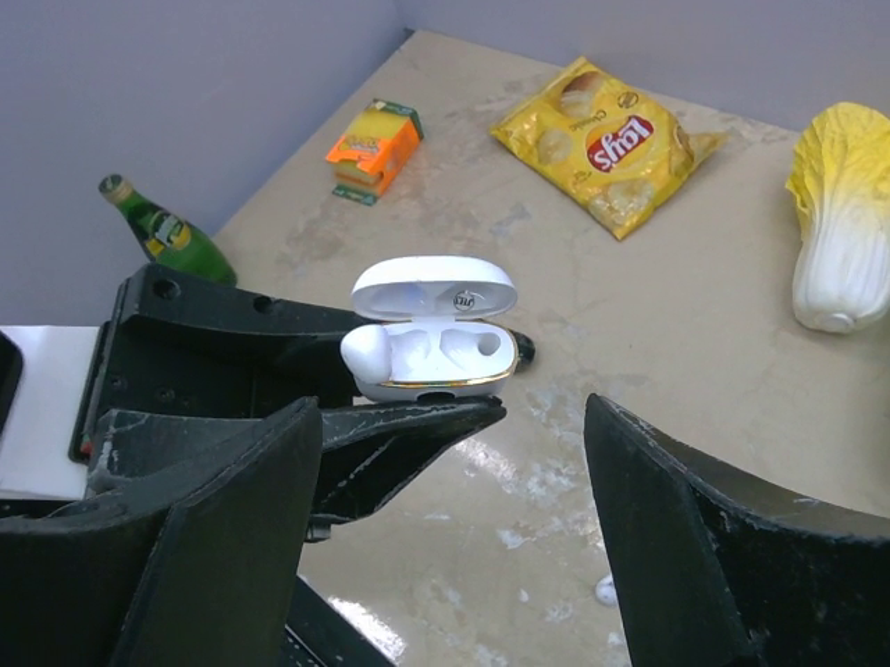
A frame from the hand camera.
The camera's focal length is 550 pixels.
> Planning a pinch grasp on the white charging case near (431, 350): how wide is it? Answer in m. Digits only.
0.047
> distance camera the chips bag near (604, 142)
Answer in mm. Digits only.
640
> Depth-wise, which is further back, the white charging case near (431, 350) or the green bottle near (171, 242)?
green bottle
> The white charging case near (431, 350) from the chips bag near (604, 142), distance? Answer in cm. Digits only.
55.3
